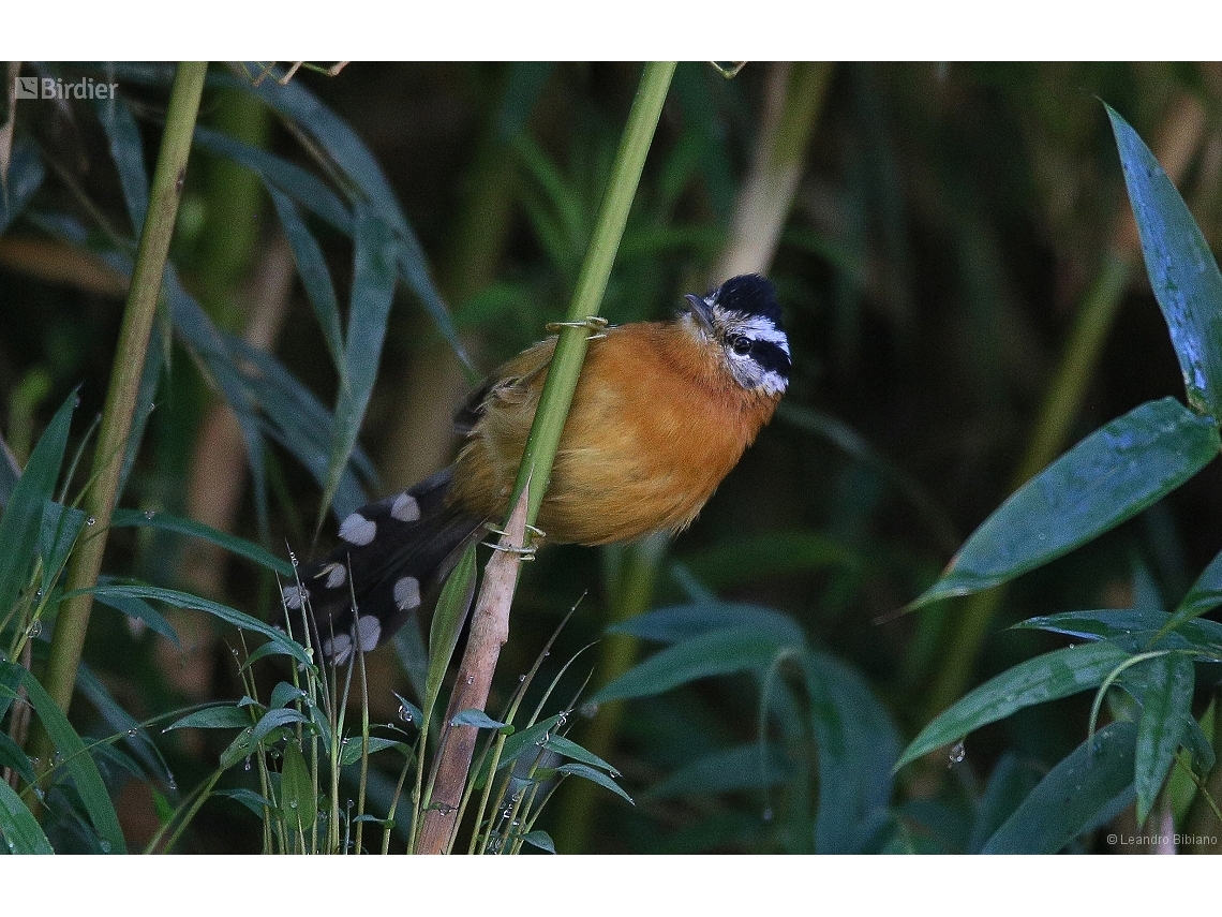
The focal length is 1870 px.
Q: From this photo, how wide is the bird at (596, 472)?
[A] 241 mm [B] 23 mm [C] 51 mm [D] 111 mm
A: C
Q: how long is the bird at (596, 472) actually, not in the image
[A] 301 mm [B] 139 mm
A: B
